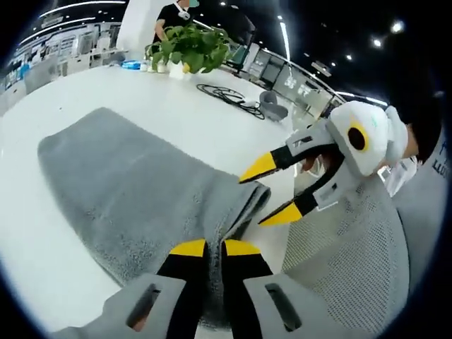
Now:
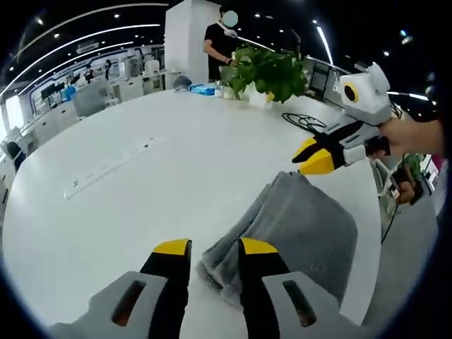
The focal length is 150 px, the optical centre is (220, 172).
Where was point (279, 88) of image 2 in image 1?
[194, 60]
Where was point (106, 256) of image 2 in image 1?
out of view
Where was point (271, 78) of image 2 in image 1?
[188, 50]
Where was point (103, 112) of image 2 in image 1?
[44, 87]
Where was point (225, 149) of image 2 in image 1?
[115, 106]
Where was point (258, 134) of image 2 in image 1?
[155, 96]
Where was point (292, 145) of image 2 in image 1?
[186, 105]
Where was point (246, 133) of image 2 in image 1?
[144, 95]
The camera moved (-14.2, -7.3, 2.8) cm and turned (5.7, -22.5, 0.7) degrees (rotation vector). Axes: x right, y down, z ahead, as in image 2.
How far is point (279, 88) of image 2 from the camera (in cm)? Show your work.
Match in image 1: (194, 60)
Lens distortion: too large to triangulate
Depth by eye ≈ 47.5 cm
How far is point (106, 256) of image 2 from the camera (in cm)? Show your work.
Match in image 1: out of view, so can't triangulate
Depth by eye ≈ 13.5 cm
